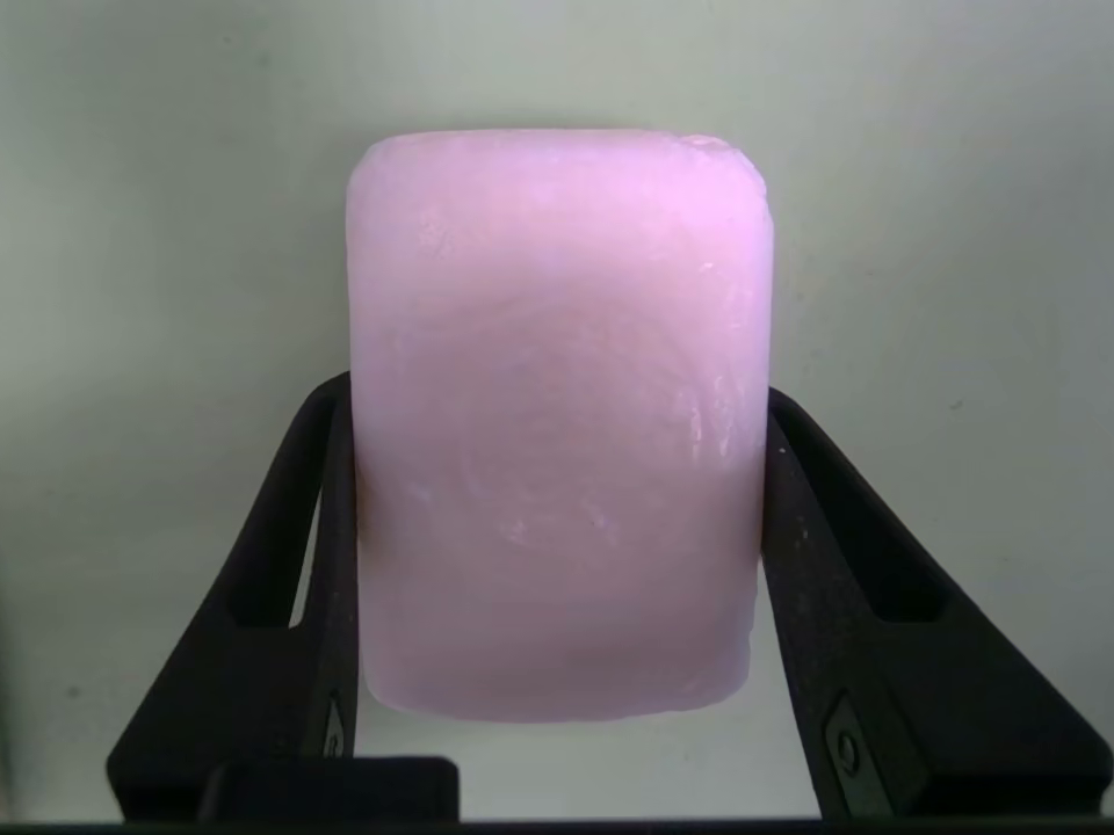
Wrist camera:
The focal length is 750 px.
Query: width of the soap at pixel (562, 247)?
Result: It's about 6.5 centimetres across.
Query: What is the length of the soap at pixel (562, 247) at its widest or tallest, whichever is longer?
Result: Approximately 9.3 centimetres.
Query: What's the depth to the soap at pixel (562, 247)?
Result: It's 11.1 centimetres away.
